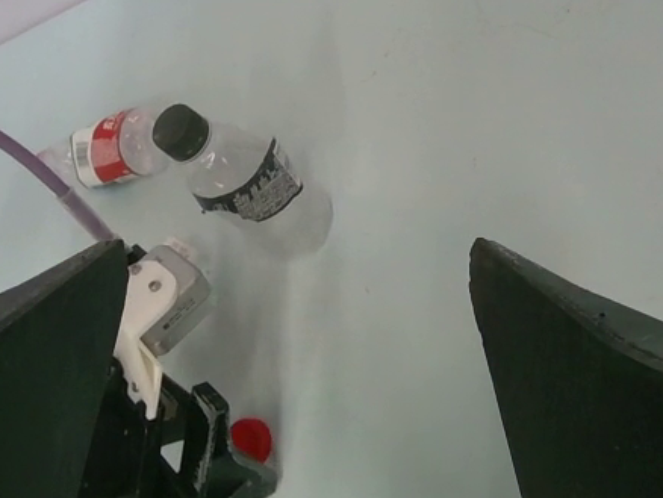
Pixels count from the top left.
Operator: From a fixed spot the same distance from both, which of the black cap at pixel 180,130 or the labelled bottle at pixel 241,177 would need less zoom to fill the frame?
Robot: the labelled bottle
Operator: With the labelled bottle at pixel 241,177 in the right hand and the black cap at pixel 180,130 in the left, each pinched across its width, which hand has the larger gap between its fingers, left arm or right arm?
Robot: right arm
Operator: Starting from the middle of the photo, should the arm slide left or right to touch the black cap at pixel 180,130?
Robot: left
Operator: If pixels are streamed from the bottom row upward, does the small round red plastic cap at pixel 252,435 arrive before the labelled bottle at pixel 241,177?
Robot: yes
